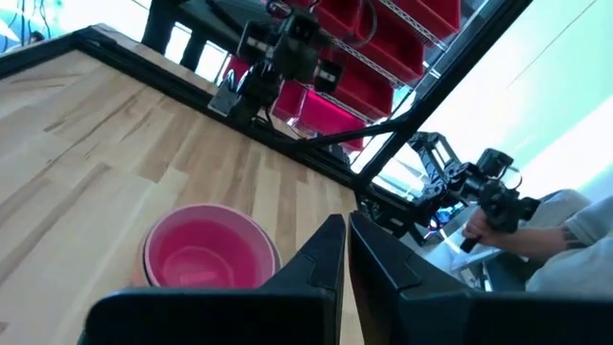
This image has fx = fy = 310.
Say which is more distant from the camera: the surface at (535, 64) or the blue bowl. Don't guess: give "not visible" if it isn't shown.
not visible
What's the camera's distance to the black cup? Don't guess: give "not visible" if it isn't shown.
not visible
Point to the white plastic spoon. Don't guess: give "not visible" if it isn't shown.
not visible
